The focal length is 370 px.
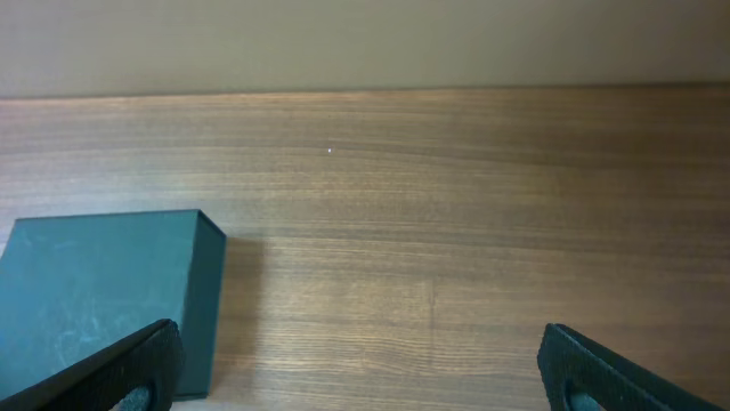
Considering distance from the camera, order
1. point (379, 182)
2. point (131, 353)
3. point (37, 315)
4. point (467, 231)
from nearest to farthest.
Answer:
point (131, 353) < point (37, 315) < point (467, 231) < point (379, 182)

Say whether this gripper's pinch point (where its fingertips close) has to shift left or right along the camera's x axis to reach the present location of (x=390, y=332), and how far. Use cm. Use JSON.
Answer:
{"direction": "right", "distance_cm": 3.2}

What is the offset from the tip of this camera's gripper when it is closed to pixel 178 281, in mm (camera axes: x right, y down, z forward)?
(-177, 40, 261)

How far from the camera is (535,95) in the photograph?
539 millimetres

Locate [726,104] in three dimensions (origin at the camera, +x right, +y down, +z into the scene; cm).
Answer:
(51.7, -14.1, 52.1)

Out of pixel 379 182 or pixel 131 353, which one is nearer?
pixel 131 353

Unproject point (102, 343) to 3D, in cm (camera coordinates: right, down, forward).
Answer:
(-23.6, 12.6, 33.3)

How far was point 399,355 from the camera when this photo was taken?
39.6 centimetres

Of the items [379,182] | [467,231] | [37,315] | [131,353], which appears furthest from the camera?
[379,182]

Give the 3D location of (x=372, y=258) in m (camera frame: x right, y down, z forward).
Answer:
(0.013, 0.065, 0.444)

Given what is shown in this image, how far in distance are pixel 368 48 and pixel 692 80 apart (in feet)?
1.55

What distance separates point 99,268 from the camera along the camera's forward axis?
363 millimetres

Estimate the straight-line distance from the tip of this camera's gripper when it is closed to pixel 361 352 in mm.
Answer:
329

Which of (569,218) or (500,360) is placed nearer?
(500,360)

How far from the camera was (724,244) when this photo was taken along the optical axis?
17.16 inches

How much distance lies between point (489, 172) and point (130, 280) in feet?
1.41

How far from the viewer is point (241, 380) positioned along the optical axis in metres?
0.39

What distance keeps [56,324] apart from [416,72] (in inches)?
19.93

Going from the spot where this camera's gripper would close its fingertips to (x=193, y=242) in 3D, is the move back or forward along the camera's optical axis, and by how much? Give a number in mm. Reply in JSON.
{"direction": "forward", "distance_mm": 277}

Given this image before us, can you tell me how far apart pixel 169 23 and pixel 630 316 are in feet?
2.11

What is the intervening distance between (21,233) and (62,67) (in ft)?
0.92

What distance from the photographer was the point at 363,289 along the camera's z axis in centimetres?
42.8

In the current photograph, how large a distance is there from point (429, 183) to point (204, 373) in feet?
1.11

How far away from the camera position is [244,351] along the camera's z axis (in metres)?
0.40

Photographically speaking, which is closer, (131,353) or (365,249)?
(131,353)

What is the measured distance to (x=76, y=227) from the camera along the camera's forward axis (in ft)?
1.26

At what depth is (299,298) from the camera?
1.397 feet
